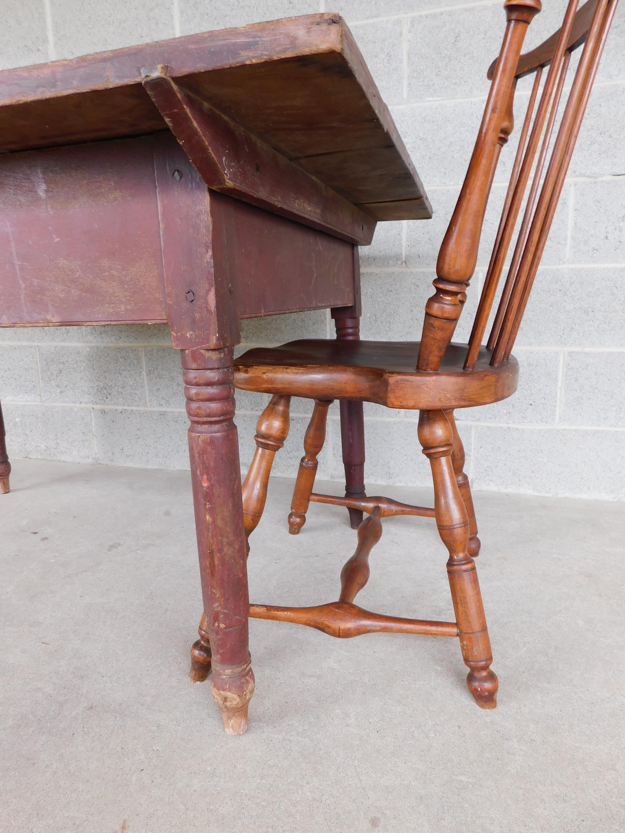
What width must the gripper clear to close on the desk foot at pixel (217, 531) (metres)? 0.058 metres.
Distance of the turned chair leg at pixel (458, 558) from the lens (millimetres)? 998 millimetres.
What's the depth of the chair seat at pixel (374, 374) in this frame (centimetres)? 96.2 centimetres.
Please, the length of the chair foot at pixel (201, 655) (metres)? 0.097 metres.
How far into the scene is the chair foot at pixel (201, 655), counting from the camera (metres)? 1.043 metres.
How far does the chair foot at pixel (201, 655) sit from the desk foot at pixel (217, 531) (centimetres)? 26.3 centimetres.
